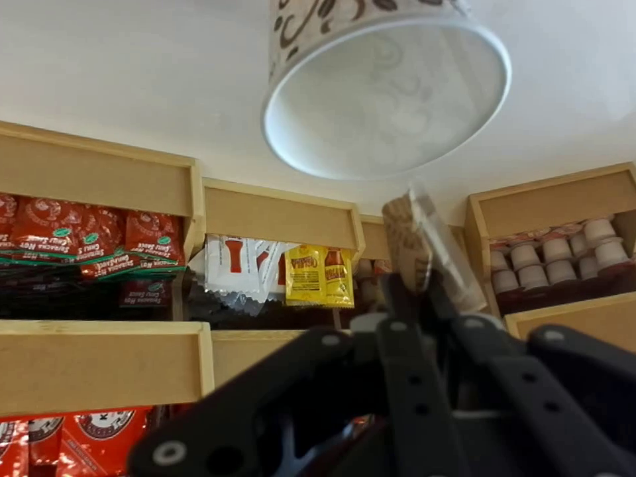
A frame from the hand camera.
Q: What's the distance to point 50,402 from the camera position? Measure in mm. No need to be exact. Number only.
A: 272
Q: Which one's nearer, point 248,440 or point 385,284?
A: point 248,440
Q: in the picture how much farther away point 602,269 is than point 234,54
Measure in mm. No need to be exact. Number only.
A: 230
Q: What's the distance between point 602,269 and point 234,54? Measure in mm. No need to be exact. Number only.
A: 447
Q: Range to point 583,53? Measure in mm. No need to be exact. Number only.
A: 328
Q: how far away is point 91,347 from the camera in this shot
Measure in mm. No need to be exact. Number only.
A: 293
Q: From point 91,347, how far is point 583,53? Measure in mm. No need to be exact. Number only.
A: 370
